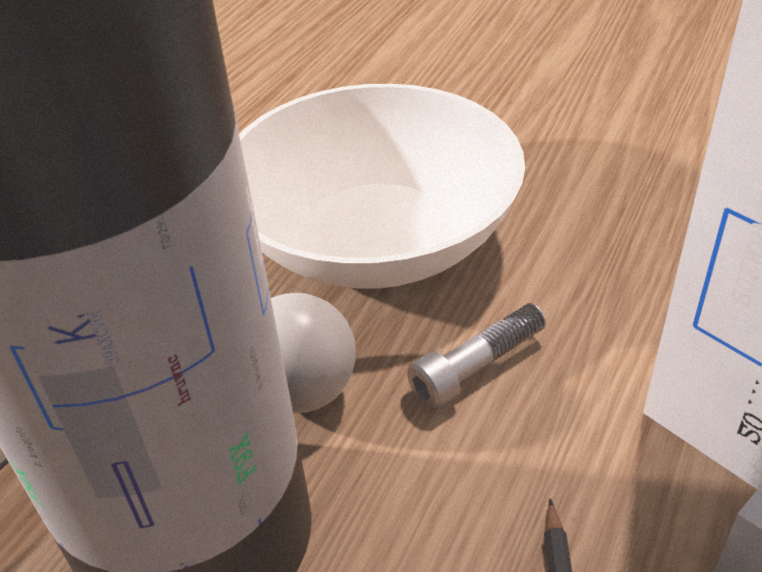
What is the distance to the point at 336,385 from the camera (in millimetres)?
299

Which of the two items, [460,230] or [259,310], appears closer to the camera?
[259,310]

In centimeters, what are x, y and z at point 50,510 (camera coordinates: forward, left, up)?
(21.8, 8.3, -5.6)

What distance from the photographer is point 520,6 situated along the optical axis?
21.59 inches

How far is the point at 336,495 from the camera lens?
291 mm

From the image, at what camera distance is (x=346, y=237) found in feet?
1.257

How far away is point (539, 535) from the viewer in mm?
276

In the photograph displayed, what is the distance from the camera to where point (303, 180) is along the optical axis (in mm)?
402

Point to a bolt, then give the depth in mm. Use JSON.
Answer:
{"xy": [471, 357], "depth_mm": 314}

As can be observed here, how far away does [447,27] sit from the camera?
1.748 feet

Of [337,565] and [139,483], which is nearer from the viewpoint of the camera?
[139,483]

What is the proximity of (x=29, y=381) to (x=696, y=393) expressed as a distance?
20.4cm

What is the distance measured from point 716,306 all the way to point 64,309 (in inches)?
7.27

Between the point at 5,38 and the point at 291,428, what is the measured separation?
0.144m

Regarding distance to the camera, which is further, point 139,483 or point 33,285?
point 139,483

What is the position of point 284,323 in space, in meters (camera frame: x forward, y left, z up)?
(0.292, 0.033, -0.013)

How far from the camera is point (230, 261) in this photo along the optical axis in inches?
7.29

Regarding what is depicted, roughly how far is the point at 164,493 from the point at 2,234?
83mm
